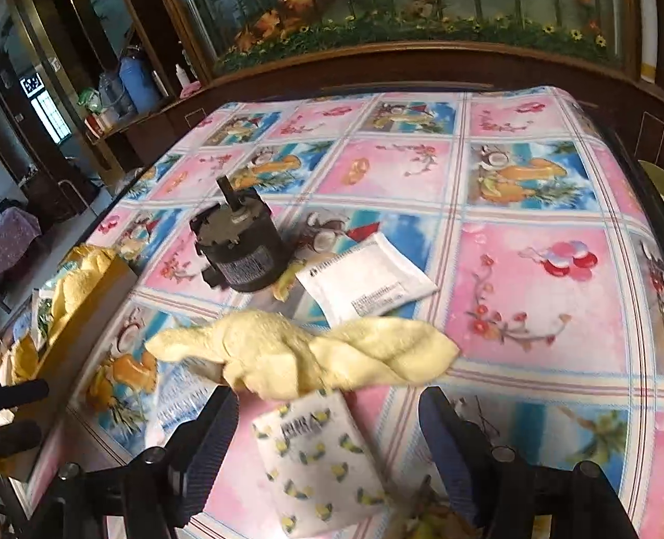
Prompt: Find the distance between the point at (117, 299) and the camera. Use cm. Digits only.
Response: 29.0

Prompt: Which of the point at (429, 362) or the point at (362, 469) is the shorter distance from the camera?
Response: point at (362, 469)

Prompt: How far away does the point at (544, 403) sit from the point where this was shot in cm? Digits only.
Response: 13.9

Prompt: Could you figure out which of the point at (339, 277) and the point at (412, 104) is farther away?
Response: point at (412, 104)

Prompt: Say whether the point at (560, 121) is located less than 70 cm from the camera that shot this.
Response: yes

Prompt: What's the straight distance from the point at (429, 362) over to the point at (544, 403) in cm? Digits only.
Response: 7.5

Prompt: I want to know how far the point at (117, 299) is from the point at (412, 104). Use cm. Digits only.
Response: 48.2

